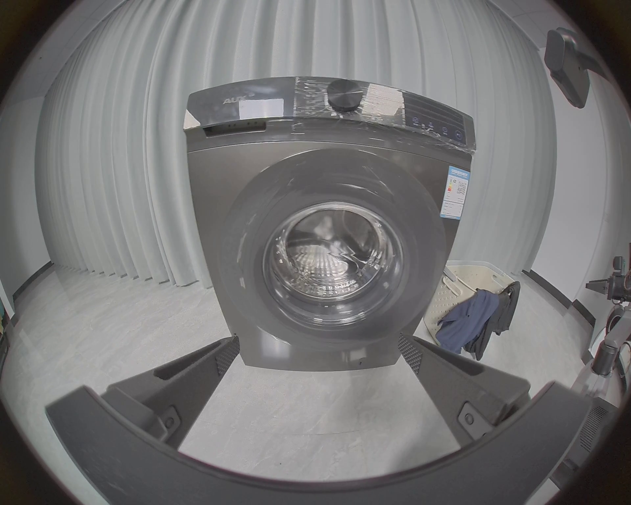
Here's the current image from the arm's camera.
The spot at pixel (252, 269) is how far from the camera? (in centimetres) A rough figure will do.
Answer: About 34cm
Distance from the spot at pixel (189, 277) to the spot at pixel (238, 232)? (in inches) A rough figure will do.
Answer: About 39in
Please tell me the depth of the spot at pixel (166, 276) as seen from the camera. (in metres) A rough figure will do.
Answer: About 0.95m
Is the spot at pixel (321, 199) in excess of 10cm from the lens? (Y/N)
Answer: Y
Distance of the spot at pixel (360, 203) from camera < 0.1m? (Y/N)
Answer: N
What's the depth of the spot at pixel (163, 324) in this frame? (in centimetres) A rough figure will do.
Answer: About 67cm
